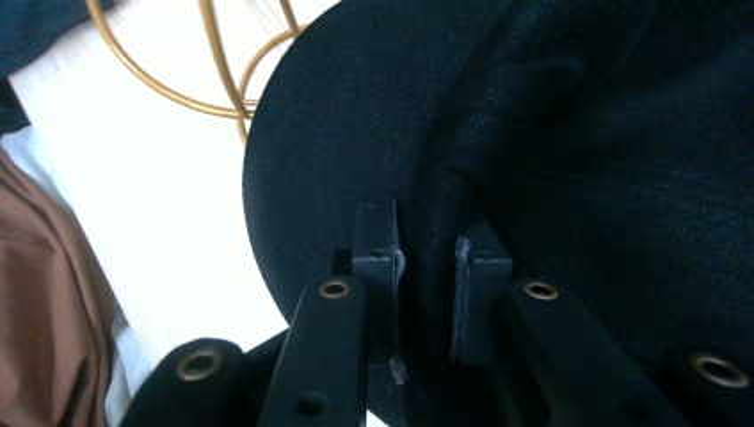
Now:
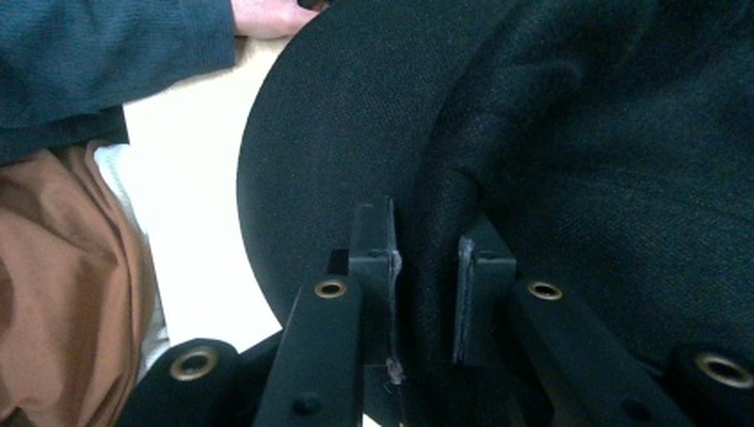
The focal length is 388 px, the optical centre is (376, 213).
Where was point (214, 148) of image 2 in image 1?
[119, 100]
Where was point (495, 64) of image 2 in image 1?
moved
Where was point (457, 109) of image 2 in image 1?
moved
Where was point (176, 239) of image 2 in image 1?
[103, 205]
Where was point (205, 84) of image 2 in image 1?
[92, 35]
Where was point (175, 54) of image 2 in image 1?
out of view
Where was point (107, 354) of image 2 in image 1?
[65, 342]
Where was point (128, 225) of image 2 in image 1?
[55, 205]
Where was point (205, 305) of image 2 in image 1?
[149, 265]
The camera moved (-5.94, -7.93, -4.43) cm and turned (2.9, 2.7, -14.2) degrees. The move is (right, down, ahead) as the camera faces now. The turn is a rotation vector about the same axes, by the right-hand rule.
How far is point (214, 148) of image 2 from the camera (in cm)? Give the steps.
In image 1: (119, 100)
Lens distortion: small
With the camera's turn undone = (119, 100) rotated by (-2.9, -2.7, 14.2) degrees = (131, 55)
Shift in y = 55 − 148 = -93 px
Pixels from centre = 55 − 213 = -158 px
Depth = (focal length × move down − pixels from centre × move ahead) ÷ shift = (388 × (-7.93) − (-158) × (-4.43)) ÷ (-93) = (-3076.84 − 699.94) ÷ (-93) = -3776.78 ÷ (-93) = 40.6 cm
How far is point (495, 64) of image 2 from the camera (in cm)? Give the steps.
In image 1: it moved, so can't triangulate
Depth by eye ≈ 8.8 cm
